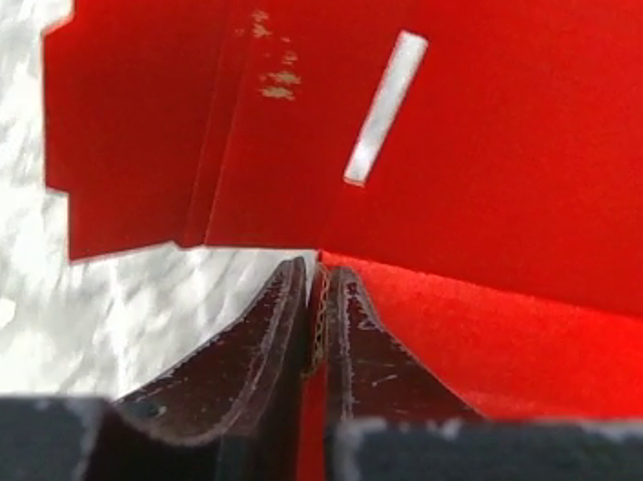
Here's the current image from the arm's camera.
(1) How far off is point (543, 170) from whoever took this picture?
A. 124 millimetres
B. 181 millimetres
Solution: A
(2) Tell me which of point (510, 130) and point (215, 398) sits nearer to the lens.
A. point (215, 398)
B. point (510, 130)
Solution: A
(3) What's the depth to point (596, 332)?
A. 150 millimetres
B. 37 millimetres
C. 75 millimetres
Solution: A
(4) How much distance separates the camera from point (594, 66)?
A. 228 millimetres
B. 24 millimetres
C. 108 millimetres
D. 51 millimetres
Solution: C
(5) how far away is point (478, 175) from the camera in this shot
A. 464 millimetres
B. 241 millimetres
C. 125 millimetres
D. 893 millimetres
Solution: C
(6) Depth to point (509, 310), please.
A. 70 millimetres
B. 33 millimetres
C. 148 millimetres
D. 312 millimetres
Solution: C
